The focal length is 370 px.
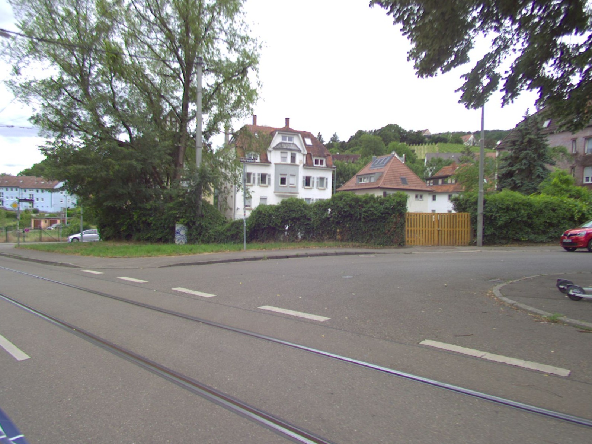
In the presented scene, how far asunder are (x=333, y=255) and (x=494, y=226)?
9.01m

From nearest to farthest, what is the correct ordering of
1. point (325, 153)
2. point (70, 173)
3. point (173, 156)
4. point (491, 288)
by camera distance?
point (491, 288)
point (70, 173)
point (173, 156)
point (325, 153)

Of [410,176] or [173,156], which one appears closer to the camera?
[173,156]

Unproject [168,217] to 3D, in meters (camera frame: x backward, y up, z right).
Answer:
(-21.62, 0.29, -7.54)

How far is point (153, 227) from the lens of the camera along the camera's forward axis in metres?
22.6

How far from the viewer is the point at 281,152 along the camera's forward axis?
164 ft

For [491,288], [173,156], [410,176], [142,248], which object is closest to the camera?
[491,288]

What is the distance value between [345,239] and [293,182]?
3168 cm

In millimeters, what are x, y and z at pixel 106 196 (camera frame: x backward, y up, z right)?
(-21257, 1437, -11067)

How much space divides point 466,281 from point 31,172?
21634mm

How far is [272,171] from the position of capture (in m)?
49.8

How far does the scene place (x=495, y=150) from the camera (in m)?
51.2

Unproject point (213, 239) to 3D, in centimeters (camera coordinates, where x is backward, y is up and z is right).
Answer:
(-2083, -93, -470)

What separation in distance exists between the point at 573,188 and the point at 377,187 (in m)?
35.7

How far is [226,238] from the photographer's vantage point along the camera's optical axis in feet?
68.2

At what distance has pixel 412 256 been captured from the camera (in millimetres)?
16217

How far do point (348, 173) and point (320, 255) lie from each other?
55.9 meters

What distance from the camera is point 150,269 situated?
13270 millimetres

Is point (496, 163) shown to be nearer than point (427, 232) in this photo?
No

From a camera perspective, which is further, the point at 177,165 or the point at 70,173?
the point at 177,165

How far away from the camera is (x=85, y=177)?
2089 centimetres

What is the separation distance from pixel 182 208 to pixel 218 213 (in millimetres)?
2181

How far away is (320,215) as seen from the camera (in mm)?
20199
